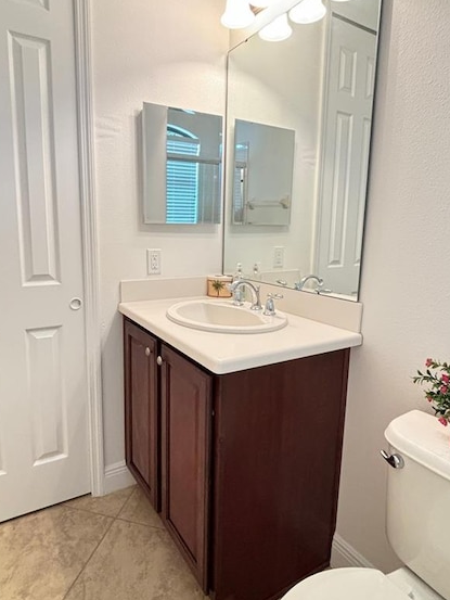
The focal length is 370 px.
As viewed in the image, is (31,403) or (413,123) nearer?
(413,123)

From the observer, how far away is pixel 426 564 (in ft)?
3.01

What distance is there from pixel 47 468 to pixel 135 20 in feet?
6.23

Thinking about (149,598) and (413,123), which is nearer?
(413,123)

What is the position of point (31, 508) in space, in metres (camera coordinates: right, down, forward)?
(-0.84, 0.89, 1.60)

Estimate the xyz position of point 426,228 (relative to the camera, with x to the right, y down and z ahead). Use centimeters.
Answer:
(54, -20, 104)

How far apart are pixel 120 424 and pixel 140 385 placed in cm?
37

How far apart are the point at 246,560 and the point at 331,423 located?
491 millimetres

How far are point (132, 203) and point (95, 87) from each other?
1.52 feet

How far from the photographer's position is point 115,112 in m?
1.46

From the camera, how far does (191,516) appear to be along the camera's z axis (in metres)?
1.22

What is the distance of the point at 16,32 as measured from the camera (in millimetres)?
1255

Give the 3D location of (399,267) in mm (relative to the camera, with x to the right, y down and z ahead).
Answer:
(499, -97, 1117)

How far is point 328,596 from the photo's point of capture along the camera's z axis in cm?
84

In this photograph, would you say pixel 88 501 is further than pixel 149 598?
Yes

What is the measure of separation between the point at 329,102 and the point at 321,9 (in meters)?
0.31

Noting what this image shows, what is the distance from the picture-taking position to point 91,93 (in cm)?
140

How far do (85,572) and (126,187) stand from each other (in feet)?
4.81

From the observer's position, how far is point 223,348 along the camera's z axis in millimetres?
1065

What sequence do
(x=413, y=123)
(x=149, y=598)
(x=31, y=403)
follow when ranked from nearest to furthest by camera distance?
(x=413, y=123) < (x=149, y=598) < (x=31, y=403)

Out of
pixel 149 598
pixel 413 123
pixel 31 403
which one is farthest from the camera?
pixel 31 403

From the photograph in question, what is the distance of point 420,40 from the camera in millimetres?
1008

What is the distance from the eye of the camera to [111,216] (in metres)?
1.53
